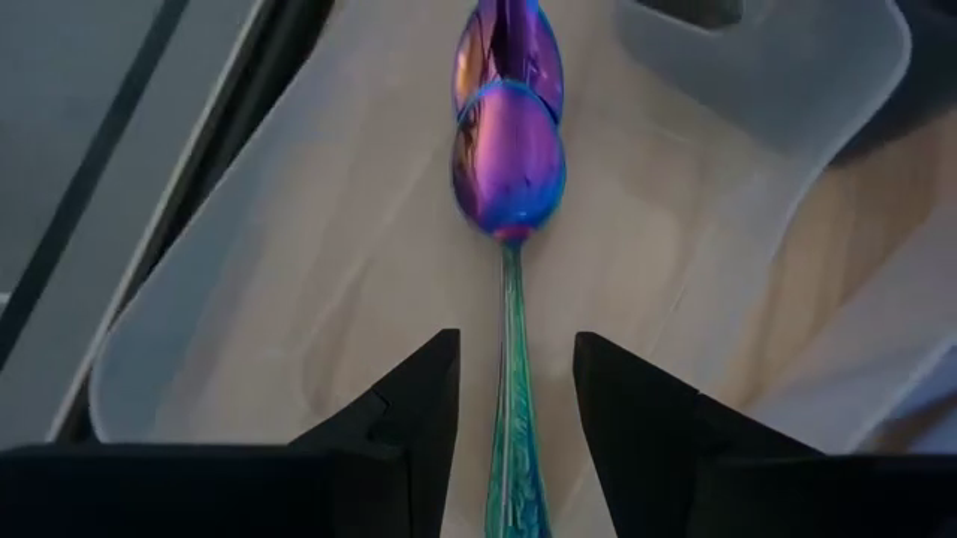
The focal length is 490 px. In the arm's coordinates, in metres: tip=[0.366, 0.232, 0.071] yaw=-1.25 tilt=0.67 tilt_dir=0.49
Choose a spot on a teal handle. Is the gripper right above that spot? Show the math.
Teal handle: pixel (516, 507)
Where the gripper would land: (537, 386)
Offset right in the picture ≈ -0.008 m
Offset up in the picture ≈ -0.040 m
Picture right, in the arm's axes = (cos(yaw), sin(yaw)) = (cos(-1.25), sin(-1.25)) = (0.315, -0.949)
Picture up, in the arm's axes = (-sin(yaw), cos(yaw)) = (0.949, 0.315)
Move = offset right · picture right + offset up · picture up = -0.008 · (0.315, -0.949) + (-0.040) · (0.949, 0.315) = (-0.040, -0.005) m
Goal = tip + move = (0.366, 0.232) + (-0.040, -0.005) = (0.326, 0.227) m
Length of the move = √((-0.040)² + (-0.005)²) = 0.040 m
Lined up (within 0.02 m)? 0.040 ≥ 0.02, so no
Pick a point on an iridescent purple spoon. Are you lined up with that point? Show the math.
Iridescent purple spoon: pixel (506, 151)
Where the gripper would land: (537, 386)
Offset right in the picture ≈ -0.006 m
Offset up in the picture ≈ 0.071 m
Picture right, in the arm's axes = (cos(yaw), sin(yaw)) = (cos(-1.25), sin(-1.25)) = (0.315, -0.949)
Picture up, in the arm's axes = (-sin(yaw), cos(yaw)) = (0.949, 0.315)
Move = offset right · picture right + offset up · picture up = -0.006 · (0.315, -0.949) + 0.071 · (0.949, 0.315) = (0.065, 0.028) m
Goal = tip + move = (0.366, 0.232) + (0.065, 0.028) = (0.431, 0.260) m
Length of the move = √(0.065² + 0.028²) = 0.071 m
Lined up (within 0.02 m)? 0.071 ≥ 0.02, so no
